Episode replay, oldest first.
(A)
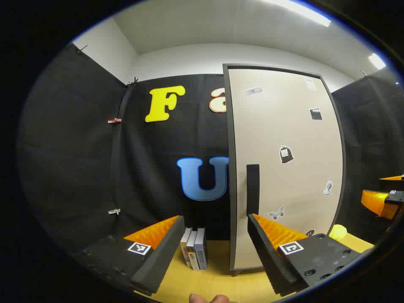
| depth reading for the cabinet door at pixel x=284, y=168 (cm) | 29 |
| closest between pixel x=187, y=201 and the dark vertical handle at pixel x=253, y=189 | dark vertical handle at pixel x=253, y=189 |
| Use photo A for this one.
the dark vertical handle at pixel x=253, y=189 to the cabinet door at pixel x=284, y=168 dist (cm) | 10 |
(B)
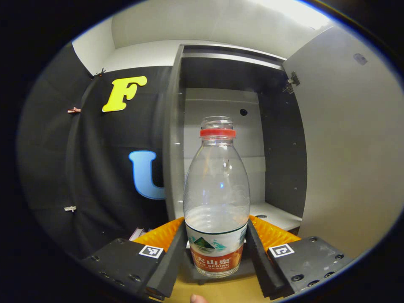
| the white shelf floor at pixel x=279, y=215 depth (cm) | 36 |
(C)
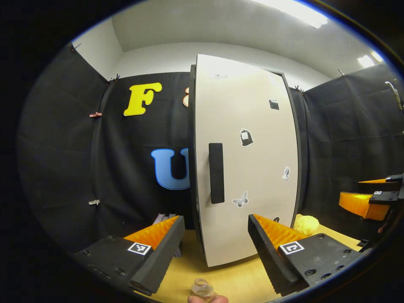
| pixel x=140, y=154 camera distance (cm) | 84 |
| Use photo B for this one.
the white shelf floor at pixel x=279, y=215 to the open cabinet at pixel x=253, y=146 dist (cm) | 35 |
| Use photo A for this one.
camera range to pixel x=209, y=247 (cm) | 65 |
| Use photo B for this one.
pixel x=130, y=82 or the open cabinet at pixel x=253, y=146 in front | open cabinet at pixel x=253, y=146 |
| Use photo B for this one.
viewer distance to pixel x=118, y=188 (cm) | 63 |
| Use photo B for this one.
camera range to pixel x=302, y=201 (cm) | 29 |
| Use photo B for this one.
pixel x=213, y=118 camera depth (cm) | 11 |
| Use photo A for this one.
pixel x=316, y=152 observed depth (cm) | 28 |
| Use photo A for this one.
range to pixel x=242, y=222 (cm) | 30 |
